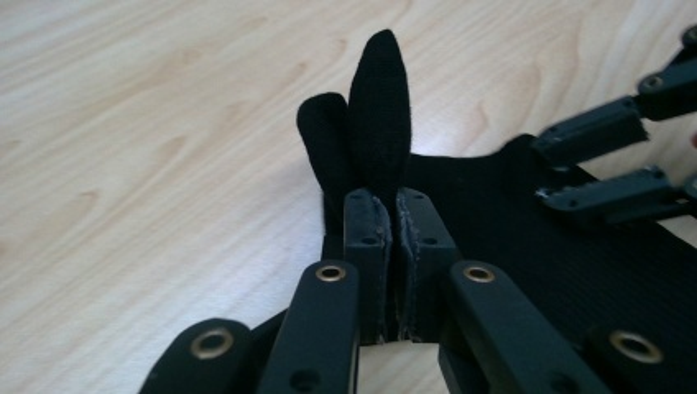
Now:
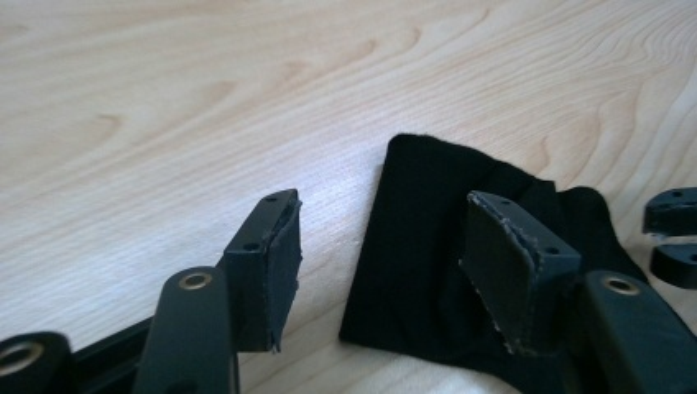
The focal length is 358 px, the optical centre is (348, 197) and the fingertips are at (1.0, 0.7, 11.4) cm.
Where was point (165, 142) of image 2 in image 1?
[134, 201]
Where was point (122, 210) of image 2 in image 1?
[106, 265]
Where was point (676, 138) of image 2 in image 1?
[626, 62]
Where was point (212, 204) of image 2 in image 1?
[179, 242]
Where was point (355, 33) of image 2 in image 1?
[286, 61]
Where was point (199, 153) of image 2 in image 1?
[163, 203]
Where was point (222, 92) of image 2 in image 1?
[176, 147]
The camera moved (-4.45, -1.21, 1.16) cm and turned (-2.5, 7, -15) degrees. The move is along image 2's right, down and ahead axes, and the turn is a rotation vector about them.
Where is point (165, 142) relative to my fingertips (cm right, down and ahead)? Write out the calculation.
Same point in image 1: (134, 201)
Lens distortion: small
Corrected for the turn = (134, 201) rotated by (2.5, -7, 15) degrees = (78, 119)
Parallax in x = 78 − 165 = -87 px
Pixels from centre = 78 − 348 = -270 px
Depth = (focal length × move right − pixels from centre × move ahead) ÷ parallax = (358 × (-4.45) − (-270) × 1.16) ÷ (-87) = (-1593.1 − (-313.2)) ÷ (-87) = -1279.9 ÷ (-87) = 14.7 cm
Right of the camera = (x − centre x) × depth ÷ focal length = (165 − 348) × 14.7 ÷ 358 = -7.5 cm
Down from the camera = (y − centre y) × depth ÷ focal length = (142 − 197) × 14.7 ÷ 358 = -2.3 cm
Offset = (right, down, depth) − fingertips = (-7.5, -2.3, 14.7) − (1.0, 0.7, 11.4) = (-8.5, -3.0, 3.3) cm
Between the fingers? no
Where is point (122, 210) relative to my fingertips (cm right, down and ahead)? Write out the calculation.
Same point in image 1: (106, 265)
Lens distortion: small
Corrected for the turn = (106, 265) rotated by (2.5, -7, 15) degrees = (29, 178)
Parallax in x = 29 − 122 = -93 px
Pixels from centre = 29 − 348 = -319 px
Depth = (focal length × move right − pixels from centre × move ahead) ÷ parallax = (358 × (-4.45) − (-319) × 1.16) ÷ (-93) = (-1593.1 − (-370.04)) ÷ (-93) = -1223.06 ÷ (-93) = 13.2 cm
Right of the camera = (x − centre x) × depth ÷ focal length = (122 − 348) × 13.2 ÷ 358 = -8.3 cm
Down from the camera = (y − centre y) × depth ÷ focal length = (210 − 197) × 13.2 ÷ 358 = 0.5 cm
Offset = (right, down, depth) − fingertips = (-8.3, 0.5, 13.2) − (1.0, 0.7, 11.4) = (-9.3, -0.2, 1.8) cm
Between the fingers? no
